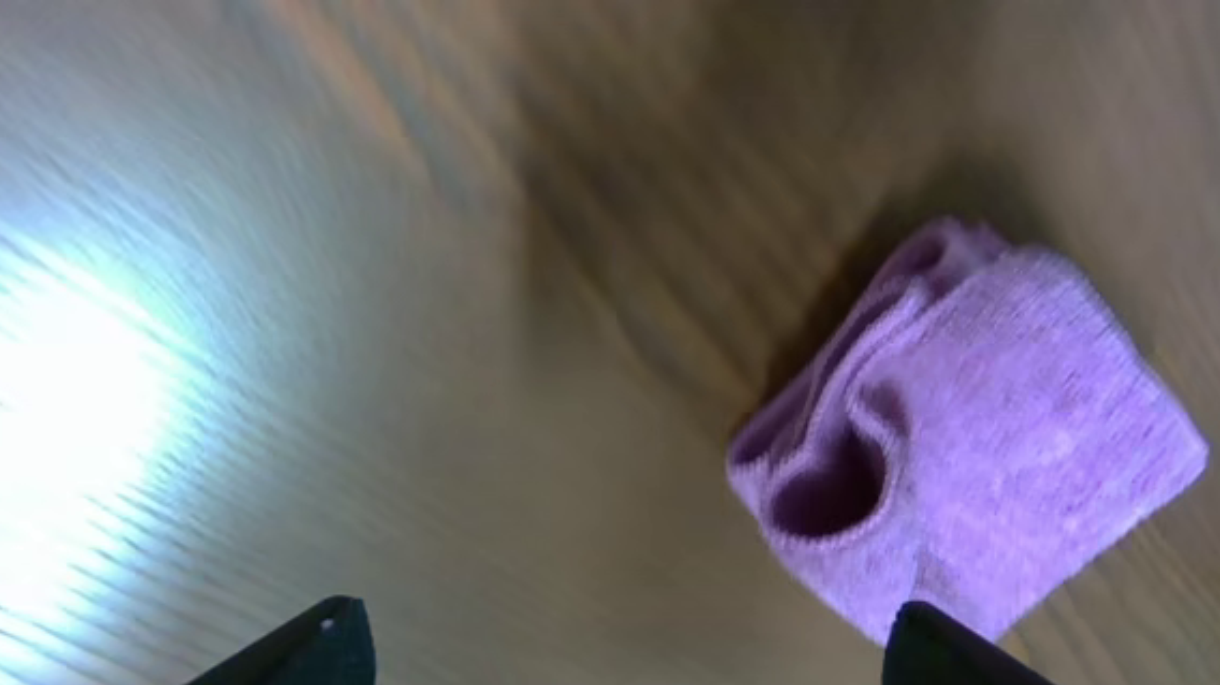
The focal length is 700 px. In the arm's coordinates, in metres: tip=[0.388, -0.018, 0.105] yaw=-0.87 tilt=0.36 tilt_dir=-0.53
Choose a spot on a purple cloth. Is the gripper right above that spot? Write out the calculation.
Purple cloth: at (976, 439)
Going straight down, the gripper lands at: (481, 376)
Offset right in the picture: about 0.133 m
Offset up in the picture: about -0.016 m
Picture right, in the arm's axes = (cos(yaw), sin(yaw)) = (cos(-0.87), sin(-0.87)) = (0.645, -0.764)
Picture up, in the arm's axes = (-sin(yaw), cos(yaw)) = (0.764, 0.645)
Move = offset right * picture right + offset up * picture up = 0.133 * (0.645, -0.764) + (-0.016) * (0.764, 0.645) = (0.074, -0.112) m
Target = tip + move = (0.388, -0.018) + (0.074, -0.112) = (0.462, -0.130) m
Length of the move = sqrt(0.074^2 + (-0.112)^2) = 0.134 m
Lined up (within 0.02 m)? 0.134 >= 0.02, so no
